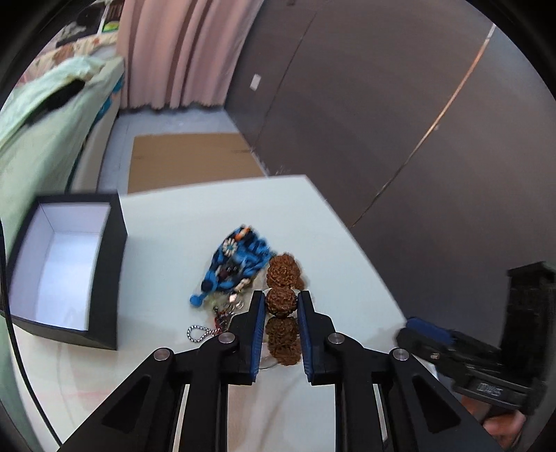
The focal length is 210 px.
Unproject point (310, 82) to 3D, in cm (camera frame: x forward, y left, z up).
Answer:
(69.5, -12.6, 65.5)

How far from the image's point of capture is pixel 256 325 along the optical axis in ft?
0.285

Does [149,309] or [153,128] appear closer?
[149,309]

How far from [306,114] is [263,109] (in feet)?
1.195

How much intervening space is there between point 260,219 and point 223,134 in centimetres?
119.3

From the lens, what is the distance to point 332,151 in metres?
0.701

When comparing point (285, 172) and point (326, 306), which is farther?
point (285, 172)

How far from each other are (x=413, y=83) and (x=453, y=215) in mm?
380

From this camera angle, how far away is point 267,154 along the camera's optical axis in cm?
104.7

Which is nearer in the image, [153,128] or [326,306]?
[326,306]

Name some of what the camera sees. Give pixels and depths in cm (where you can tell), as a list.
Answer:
- white table (330, 244): 26.6 cm
- brown bead bracelet (283, 303)
- open black box (66, 275)

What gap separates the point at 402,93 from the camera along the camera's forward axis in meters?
0.423

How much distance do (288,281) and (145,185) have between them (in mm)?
888

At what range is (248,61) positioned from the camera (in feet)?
3.369

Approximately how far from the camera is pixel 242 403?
130mm

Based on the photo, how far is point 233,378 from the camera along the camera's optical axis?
61 millimetres

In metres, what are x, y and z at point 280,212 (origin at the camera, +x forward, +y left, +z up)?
(0.268, -0.002, 0.036)

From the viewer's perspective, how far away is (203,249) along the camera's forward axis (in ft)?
0.660
